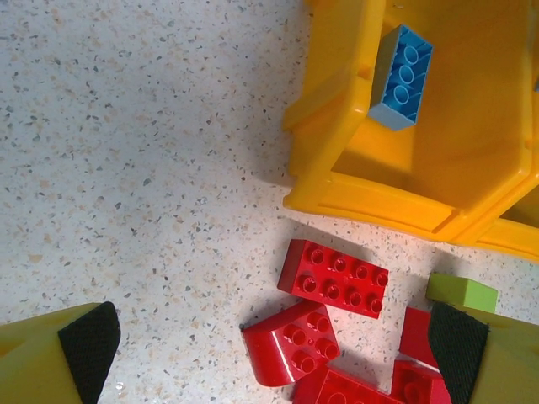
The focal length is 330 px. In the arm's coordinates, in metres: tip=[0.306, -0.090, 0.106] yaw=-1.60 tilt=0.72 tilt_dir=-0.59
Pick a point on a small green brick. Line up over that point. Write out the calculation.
Small green brick: at (450, 289)
Going straight down, the gripper lands at: (201, 282)
Gap right in the picture ≈ 0.169 m
Gap up in the picture ≈ -0.010 m
Picture right, in the arm's axes = (cos(yaw), sin(yaw)) = (cos(-1.60), sin(-1.60)) = (-0.029, -1.000)
Picture up, in the arm's axes = (-sin(yaw), cos(yaw)) = (1.000, -0.029)
Move = gap right × picture right + gap up × picture up = 0.169 × (-0.029, -1.000) + (-0.010) × (1.000, -0.029) = (-0.015, -0.169) m
Target = tip + move = (0.306, -0.090) + (-0.015, -0.169) = (0.291, -0.259) m
Length of the move = √((-0.015)² + (-0.169)²) = 0.170 m
Lined up before the move (within 0.02 m)? 0.170 ≥ 0.02, so no
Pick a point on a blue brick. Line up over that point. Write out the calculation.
Blue brick: at (402, 59)
Going straight down, the gripper lands at: (201, 282)
Gap right in the picture ≈ 0.127 m
Gap up in the picture ≈ 0.147 m
Picture right, in the arm's axes = (cos(yaw), sin(yaw)) = (cos(-1.60), sin(-1.60)) = (-0.029, -1.000)
Picture up, in the arm's axes = (-sin(yaw), cos(yaw)) = (1.000, -0.029)
Move = gap right × picture right + gap up × picture up = 0.127 × (-0.029, -1.000) + 0.147 × (1.000, -0.029) = (0.143, -0.131) m
Target = tip + move = (0.306, -0.090) + (0.143, -0.131) = (0.449, -0.221) m
Length of the move = √(0.143² + (-0.131)²) = 0.194 m
Lined up before the move (within 0.02 m)? 0.194 ≥ 0.02, so no
